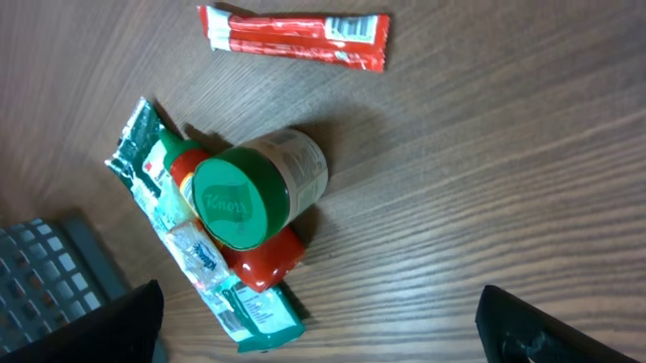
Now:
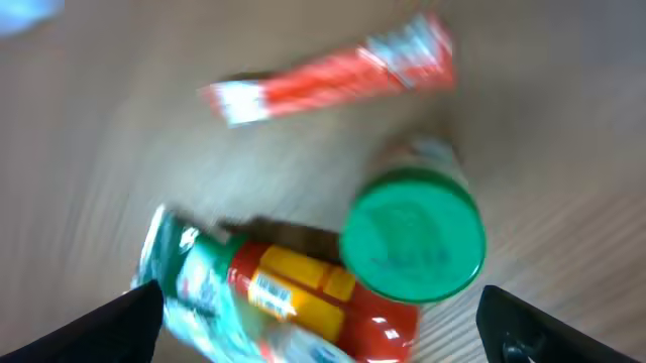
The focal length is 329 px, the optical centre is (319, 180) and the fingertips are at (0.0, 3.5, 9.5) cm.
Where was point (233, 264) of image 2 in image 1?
[175, 162]
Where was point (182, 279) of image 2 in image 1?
[146, 163]
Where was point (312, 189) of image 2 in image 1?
[257, 124]
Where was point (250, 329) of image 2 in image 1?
[177, 216]
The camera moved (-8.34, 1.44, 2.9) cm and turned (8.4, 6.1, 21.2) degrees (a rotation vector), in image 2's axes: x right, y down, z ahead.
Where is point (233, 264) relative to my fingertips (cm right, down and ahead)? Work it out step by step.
In image 1: (175, 162)
Lens distortion: small
Without the rotation = (175, 162) rotated by (-8.4, -6.1, -21.2) degrees = (142, 274)
Shift in x = 142 - 233 = -91 px
Pixels from centre = 142 - 319 = -177 px
Depth = (focal length * move right - pixels from centre * move ahead) / shift = (329 * (-8.34) - (-177) * 2.9) / (-91) = (-2743.86 - (-513.3)) / (-91) = -2230.56 / (-91) = 24.5 cm
Right of the camera = (x - centre x) * depth / focal length = (233 - 319) * 24.5 / 329 = -6.4 cm
Down from the camera = (y - centre y) * depth / focal length = (264 - 180) * 24.5 / 329 = 6.3 cm
Offset = (right, down, depth) - fingertips = (-6.4, 6.3, 24.5) - (0.0, 3.5, 9.5) = (-6.4, 2.8, 15.0) cm
Between the fingers? no
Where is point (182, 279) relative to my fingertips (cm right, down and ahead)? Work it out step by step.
In image 1: (146, 163)
Lens distortion: small
Without the rotation = (146, 163) rotated by (-8.4, -6.1, -21.2) degrees = (111, 287)
Shift in x = 111 - 182 = -71 px
Pixels from centre = 111 - 319 = -208 px
Depth = (focal length * move right - pixels from centre * move ahead) / shift = (329 * (-8.34) - (-208) * 2.9) / (-71) = (-2743.86 - (-603.2)) / (-71) = -2140.66 / (-71) = 30.2 cm
Right of the camera ~ -12.7 cm
Down from the camera ~ 9.2 cm
Offset = (right, down, depth) - fingertips = (-12.7, 9.2, 30.2) - (0.0, 3.5, 9.5) = (-12.7, 5.7, 20.7) cm
Between the fingers? no
